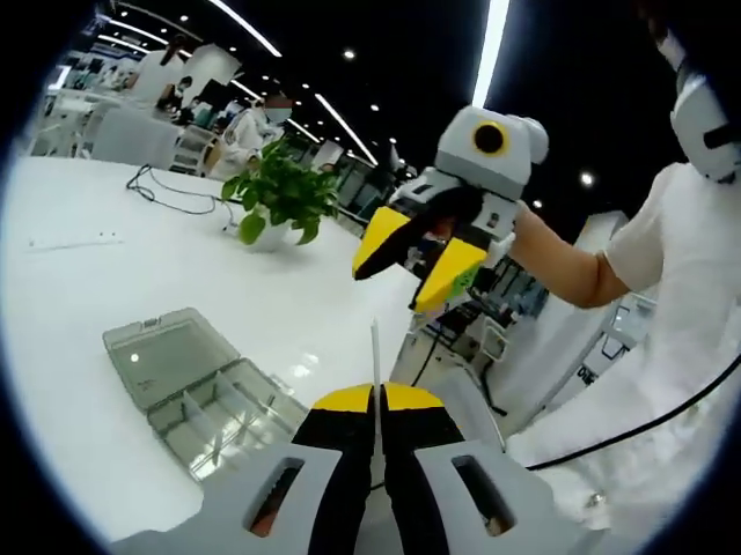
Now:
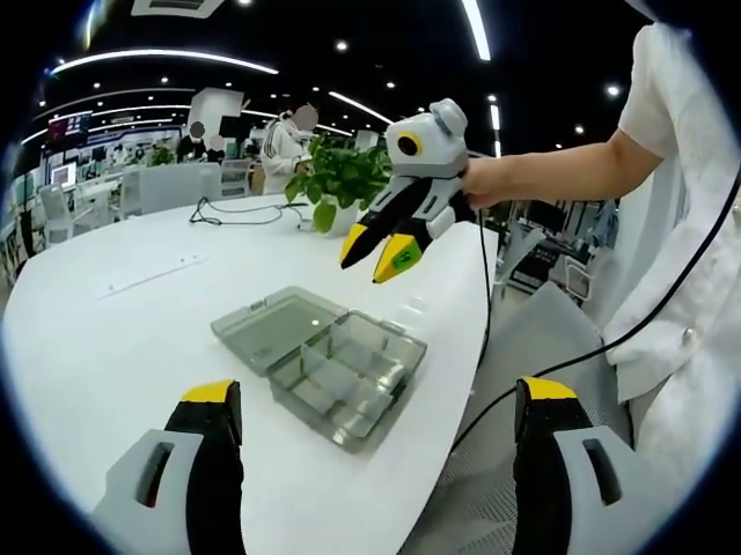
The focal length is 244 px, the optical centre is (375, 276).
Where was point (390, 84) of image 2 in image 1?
[374, 107]
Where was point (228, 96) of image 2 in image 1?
[227, 61]
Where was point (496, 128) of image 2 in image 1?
hidden
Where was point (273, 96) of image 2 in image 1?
[265, 78]
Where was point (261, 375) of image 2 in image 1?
[141, 411]
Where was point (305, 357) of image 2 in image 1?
[186, 402]
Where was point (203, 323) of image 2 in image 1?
[97, 328]
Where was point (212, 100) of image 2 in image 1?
[211, 58]
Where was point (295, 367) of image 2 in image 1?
[175, 409]
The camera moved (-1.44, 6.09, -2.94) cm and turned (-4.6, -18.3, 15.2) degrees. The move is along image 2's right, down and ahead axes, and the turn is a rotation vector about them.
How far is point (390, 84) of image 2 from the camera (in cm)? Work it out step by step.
In image 1: (374, 107)
Lens distortion: too large to triangulate
Estimated depth ≈ 349.3 cm
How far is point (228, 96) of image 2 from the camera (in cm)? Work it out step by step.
In image 1: (227, 61)
Lens distortion: too large to triangulate
Estimated depth ≈ 350.6 cm
